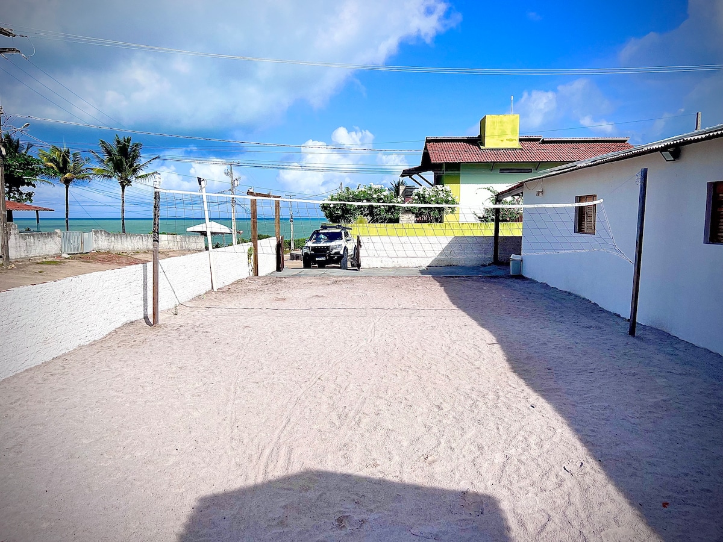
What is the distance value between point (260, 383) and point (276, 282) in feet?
29.8

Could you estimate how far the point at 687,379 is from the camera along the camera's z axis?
16.5 ft

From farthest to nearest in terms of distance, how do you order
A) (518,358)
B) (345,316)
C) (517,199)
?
(517,199), (345,316), (518,358)

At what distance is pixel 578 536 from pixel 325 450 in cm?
191

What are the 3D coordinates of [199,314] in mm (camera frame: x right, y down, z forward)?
(-3293, 886, 8797)

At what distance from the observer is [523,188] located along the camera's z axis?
1382cm

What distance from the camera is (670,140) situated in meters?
6.41

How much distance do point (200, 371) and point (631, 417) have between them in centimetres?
480

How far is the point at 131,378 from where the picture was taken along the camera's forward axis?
5.20 metres

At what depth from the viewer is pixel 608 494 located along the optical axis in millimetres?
3002

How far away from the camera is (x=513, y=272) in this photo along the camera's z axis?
14719 millimetres

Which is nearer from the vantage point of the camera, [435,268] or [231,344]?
[231,344]

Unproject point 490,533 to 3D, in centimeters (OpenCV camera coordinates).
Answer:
(79, 161, 265)

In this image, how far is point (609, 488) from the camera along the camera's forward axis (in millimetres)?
3076

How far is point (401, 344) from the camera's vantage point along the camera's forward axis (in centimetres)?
664

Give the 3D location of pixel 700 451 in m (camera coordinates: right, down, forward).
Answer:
(2.74, 1.46, 3.51)

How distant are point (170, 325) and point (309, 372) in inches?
146

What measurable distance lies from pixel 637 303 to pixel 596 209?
3273 millimetres

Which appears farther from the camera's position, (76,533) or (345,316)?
(345,316)

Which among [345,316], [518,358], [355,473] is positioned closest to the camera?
[355,473]

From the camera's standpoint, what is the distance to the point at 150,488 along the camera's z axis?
309 cm

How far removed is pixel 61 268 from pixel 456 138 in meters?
20.8
